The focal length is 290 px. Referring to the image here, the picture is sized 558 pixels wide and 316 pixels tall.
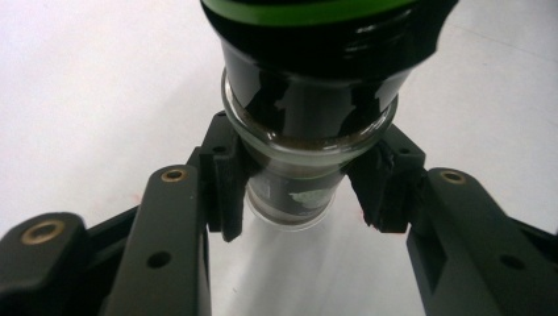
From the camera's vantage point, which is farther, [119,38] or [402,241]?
[119,38]

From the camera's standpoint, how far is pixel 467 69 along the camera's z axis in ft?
0.70

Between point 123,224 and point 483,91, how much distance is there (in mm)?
240

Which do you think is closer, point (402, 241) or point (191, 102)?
point (402, 241)

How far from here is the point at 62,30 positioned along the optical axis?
0.22m

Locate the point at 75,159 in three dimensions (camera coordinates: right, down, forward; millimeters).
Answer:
(-122, 1, 169)

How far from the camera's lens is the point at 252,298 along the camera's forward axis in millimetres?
139

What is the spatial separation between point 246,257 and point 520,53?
26.0 centimetres

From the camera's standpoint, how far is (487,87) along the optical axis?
207mm

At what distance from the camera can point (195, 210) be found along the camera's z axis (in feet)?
0.19

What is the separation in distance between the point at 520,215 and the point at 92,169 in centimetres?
25.1

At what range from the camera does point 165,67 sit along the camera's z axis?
0.20 meters

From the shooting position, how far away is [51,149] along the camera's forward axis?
0.564ft

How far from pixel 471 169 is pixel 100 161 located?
0.23m

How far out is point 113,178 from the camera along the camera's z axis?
165 mm

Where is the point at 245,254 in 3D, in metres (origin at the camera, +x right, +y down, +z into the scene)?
(-0.018, 0.050, 0.148)

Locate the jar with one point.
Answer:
(309, 125)

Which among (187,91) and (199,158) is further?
(187,91)
